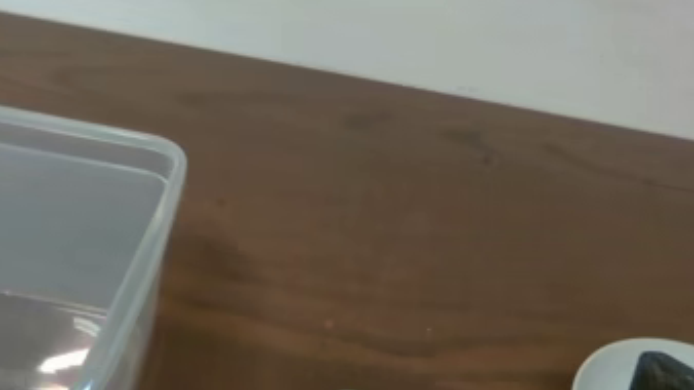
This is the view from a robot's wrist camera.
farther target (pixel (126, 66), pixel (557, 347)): pixel (126, 66)
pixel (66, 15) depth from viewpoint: 0.59 m
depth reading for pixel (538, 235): 0.45 m
